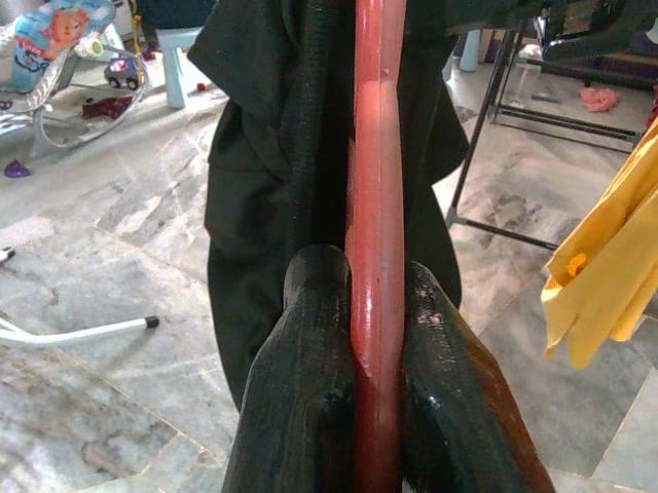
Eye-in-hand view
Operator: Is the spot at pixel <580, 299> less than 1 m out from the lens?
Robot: yes
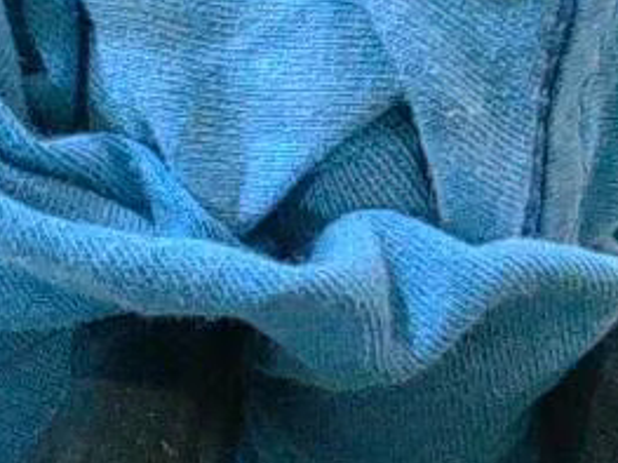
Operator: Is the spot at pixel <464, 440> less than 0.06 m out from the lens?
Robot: no
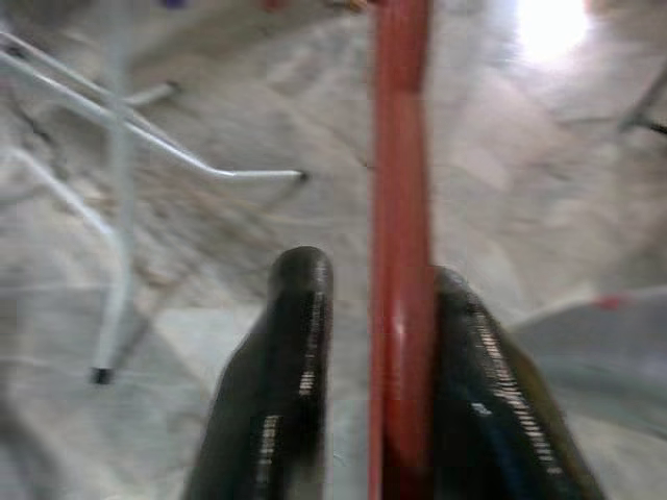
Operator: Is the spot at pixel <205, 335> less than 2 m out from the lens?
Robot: yes
